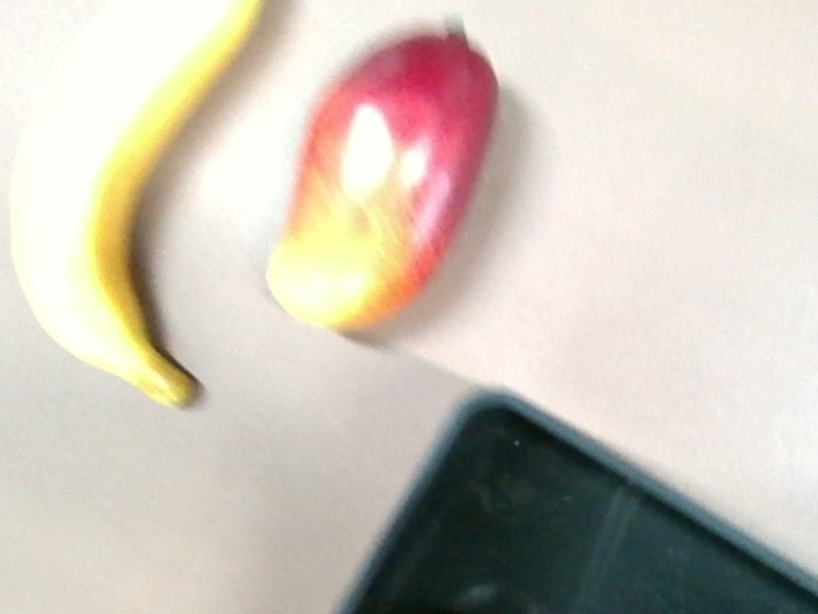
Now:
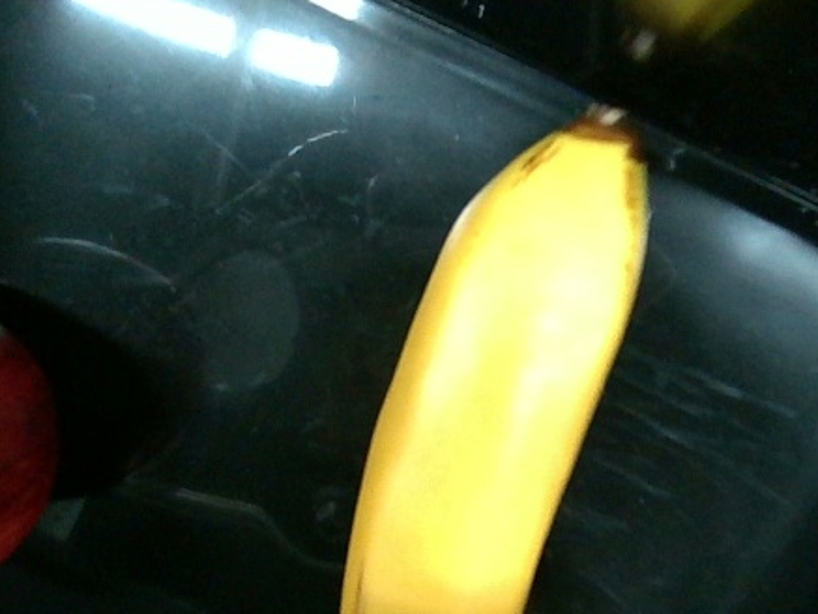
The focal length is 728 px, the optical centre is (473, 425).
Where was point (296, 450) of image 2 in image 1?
out of view
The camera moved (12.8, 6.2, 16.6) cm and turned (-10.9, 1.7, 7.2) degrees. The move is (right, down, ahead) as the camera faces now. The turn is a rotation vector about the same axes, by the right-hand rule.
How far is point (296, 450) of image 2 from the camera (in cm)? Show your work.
Match in image 1: out of view, so can't triangulate
Depth by eye ≈ 17.2 cm
